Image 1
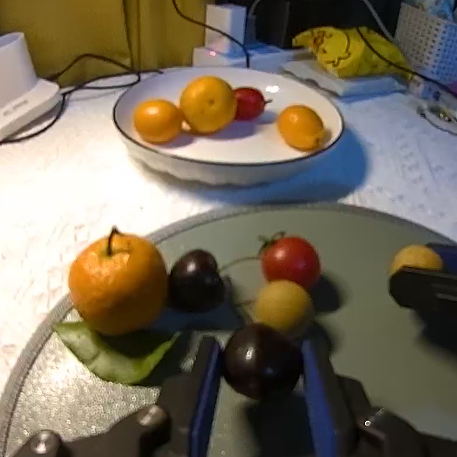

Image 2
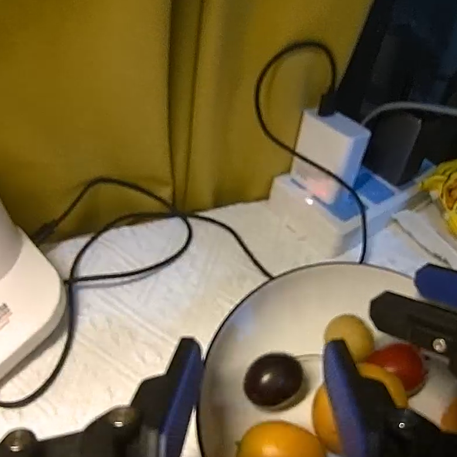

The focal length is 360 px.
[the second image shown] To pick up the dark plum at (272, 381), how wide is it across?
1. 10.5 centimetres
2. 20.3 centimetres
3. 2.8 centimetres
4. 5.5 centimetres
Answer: 3
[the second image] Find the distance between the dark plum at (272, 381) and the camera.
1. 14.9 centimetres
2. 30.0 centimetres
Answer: 1
